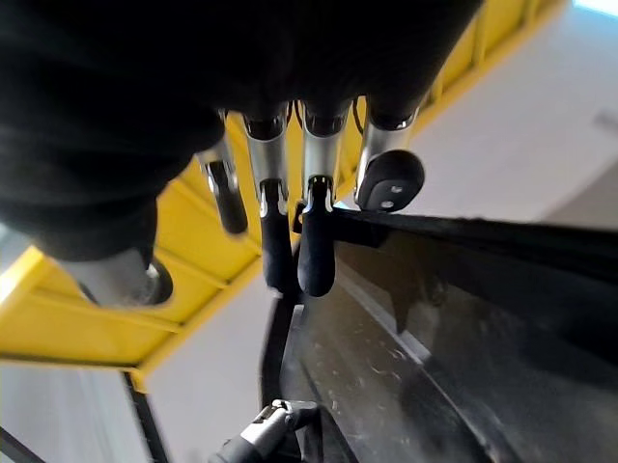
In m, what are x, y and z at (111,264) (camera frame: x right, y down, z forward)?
(-0.053, 0.007, 0.083)

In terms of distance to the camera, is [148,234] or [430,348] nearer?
[148,234]

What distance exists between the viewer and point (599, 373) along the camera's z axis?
0.080 m

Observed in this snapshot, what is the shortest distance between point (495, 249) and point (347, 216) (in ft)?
0.302

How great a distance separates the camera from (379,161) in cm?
11.9

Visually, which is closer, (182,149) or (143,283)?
(182,149)

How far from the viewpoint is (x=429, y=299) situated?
0.108 m

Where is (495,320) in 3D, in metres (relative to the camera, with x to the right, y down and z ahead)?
(0.056, 0.023, 0.081)

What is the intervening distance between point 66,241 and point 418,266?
100 mm

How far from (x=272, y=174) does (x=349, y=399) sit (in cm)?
21.0

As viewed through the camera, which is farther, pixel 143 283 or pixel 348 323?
pixel 348 323

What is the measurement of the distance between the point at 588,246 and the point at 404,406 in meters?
0.177

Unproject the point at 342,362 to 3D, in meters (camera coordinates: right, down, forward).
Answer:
(0.035, 0.098, 0.234)

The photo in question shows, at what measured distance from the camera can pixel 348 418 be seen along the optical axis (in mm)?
255

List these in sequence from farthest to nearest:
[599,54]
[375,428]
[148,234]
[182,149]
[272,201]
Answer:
[599,54] > [375,428] > [272,201] > [148,234] > [182,149]

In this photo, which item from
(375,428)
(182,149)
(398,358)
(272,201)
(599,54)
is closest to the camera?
(182,149)

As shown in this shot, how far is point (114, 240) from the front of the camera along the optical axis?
7.3cm

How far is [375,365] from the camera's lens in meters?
0.198

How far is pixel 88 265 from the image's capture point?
0.262 feet

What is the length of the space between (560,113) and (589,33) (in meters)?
0.397

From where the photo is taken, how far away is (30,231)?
0.209ft

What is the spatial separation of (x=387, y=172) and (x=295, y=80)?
73mm

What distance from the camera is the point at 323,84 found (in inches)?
2.46
